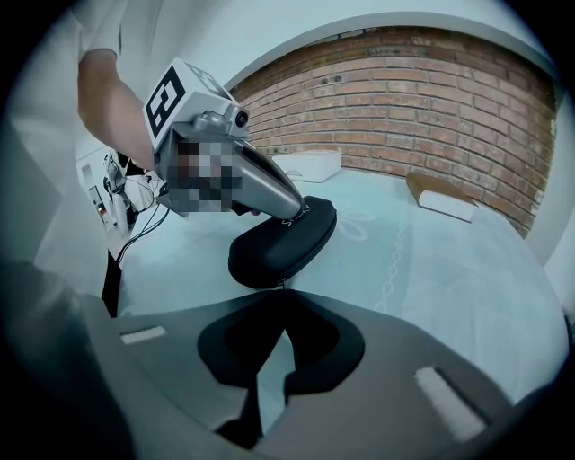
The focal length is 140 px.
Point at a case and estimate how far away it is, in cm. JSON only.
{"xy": [282, 238], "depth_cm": 11.9}
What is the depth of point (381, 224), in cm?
21.1
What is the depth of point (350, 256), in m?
0.16
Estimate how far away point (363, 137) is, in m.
0.51
